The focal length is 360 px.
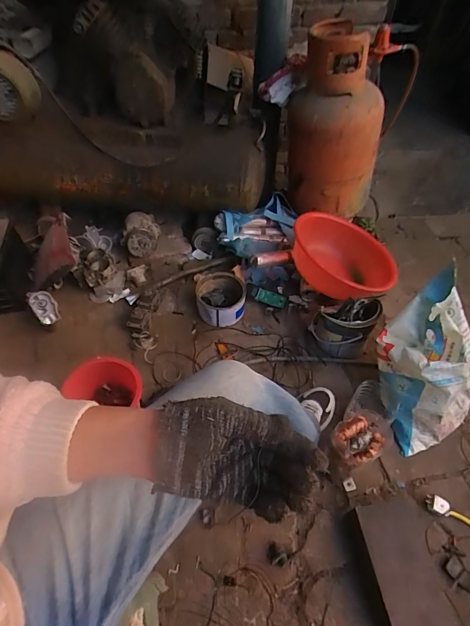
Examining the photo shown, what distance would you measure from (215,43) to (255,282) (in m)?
0.86

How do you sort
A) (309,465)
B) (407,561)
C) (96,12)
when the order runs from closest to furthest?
(309,465)
(407,561)
(96,12)

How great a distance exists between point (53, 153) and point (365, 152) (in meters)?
0.98

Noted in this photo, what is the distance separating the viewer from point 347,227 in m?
1.25

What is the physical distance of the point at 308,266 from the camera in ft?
3.50

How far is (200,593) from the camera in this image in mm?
690

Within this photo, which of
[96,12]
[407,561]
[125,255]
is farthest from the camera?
[125,255]

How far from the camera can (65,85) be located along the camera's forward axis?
1048mm

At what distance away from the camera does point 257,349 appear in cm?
105.1

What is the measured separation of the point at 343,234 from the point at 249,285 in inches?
14.74

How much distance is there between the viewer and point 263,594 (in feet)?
2.27

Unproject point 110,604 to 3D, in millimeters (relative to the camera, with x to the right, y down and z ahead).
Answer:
(-126, 296, 366)

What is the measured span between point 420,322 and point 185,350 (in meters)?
0.63

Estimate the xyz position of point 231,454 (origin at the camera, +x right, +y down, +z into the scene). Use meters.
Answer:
(-0.003, 0.125, 0.318)

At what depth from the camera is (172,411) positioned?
29.6cm

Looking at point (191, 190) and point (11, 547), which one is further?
point (191, 190)

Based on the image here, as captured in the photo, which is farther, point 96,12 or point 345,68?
point 345,68

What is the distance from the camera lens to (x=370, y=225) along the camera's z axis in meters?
1.48

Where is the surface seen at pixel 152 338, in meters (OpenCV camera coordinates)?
(-0.244, 0.075, 1.061)

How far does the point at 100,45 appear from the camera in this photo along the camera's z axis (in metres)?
0.89

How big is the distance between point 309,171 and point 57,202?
879mm

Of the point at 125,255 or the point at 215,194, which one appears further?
the point at 125,255

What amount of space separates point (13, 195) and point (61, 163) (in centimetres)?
25.6
